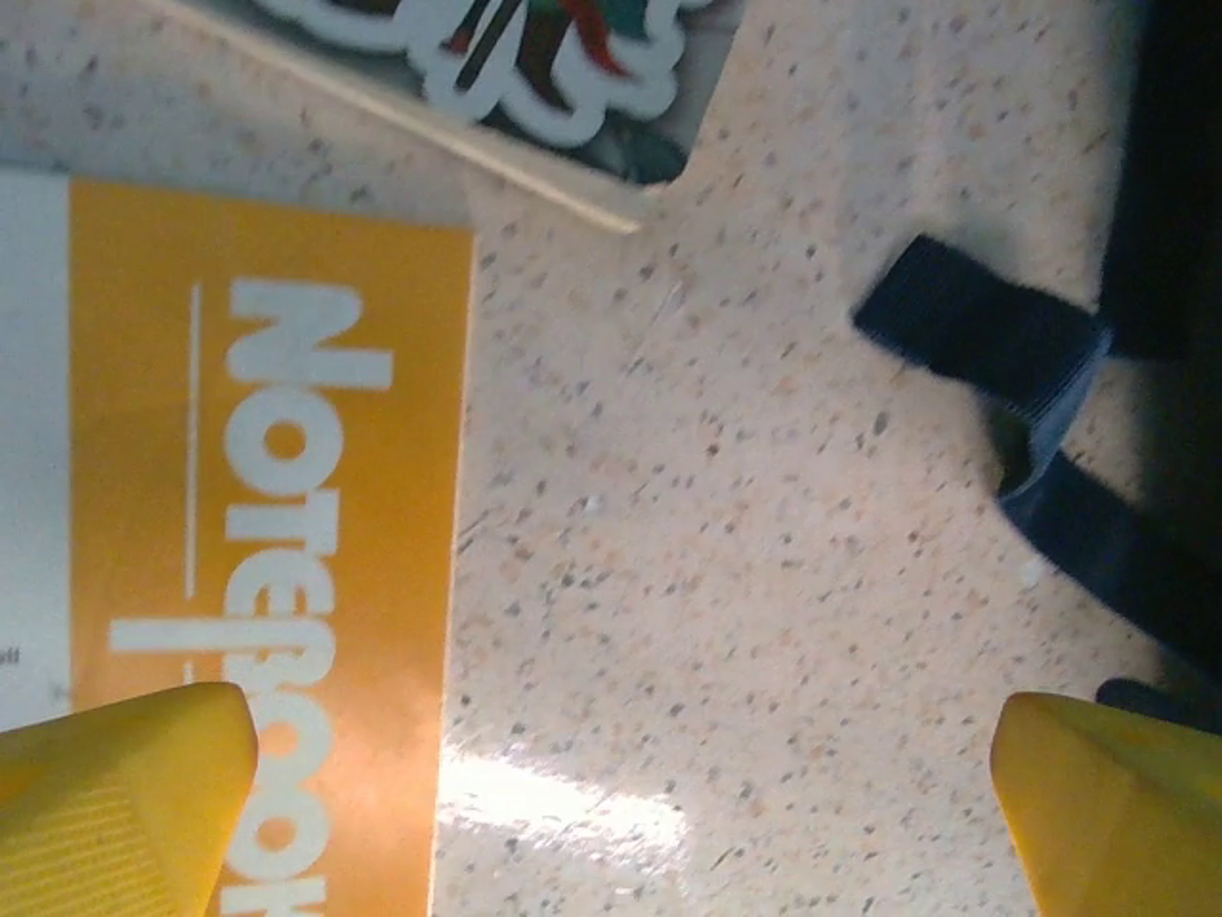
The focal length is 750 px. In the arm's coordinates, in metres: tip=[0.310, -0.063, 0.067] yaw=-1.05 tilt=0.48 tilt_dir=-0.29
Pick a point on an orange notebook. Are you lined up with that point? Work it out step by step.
Orange notebook: at (270, 575)
Spot straight below the gripper: (521, 592)
Gap right in the image: about -0.045 m
Gap up in the image: about 0.008 m
Image right, in the arm's axes = (cos(yaw), sin(yaw)) = (cos(-1.05), sin(-1.05)) = (0.498, -0.867)
Image up, in the arm's axes = (-sin(yaw), cos(yaw)) = (0.867, 0.498)
Move = gap right * image right + gap up * image up = -0.045 * (0.498, -0.867) + 0.008 * (0.867, 0.498) = (-0.015, 0.043) m
Goal = tip + move = (0.310, -0.063) + (-0.015, 0.043) = (0.295, -0.020) m
Distance to move = sqrt((-0.015)^2 + 0.043^2) = 0.046 m
Lined up (within 0.02 m)? 0.046 >= 0.02, so no
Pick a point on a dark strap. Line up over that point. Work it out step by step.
Dark strap: at (993, 335)
Spot straight below the gripper: (521, 592)
Gap right in the image: about 0.096 m
Gap up in the image: about 0.050 m
Image right, in the arm's axes = (cos(yaw), sin(yaw)) = (cos(-1.05), sin(-1.05)) = (0.498, -0.867)
Image up, in the arm's axes = (-sin(yaw), cos(yaw)) = (0.867, 0.498)
Move = gap right * image right + gap up * image up = 0.096 * (0.498, -0.867) + 0.050 * (0.867, 0.498) = (0.091, -0.058) m
Goal = tip + move = (0.310, -0.063) + (0.091, -0.058) = (0.401, -0.121) m
Distance to move = sqrt(0.091^2 + (-0.058)^2) = 0.108 m
Lined up to begin with (within 0.02 m)? 0.108 >= 0.02, so no
